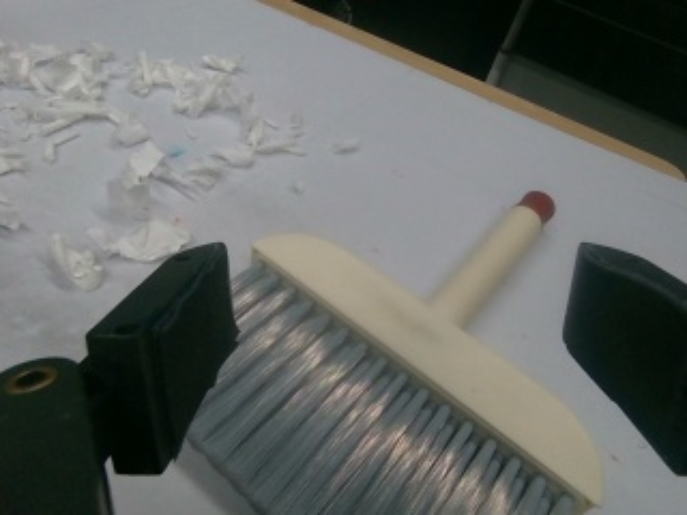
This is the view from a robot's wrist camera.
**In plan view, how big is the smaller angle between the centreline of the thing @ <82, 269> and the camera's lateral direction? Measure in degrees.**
about 39°

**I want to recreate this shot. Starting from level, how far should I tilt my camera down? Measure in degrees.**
about 43°

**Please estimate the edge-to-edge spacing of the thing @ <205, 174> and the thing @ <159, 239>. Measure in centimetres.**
about 3.8cm

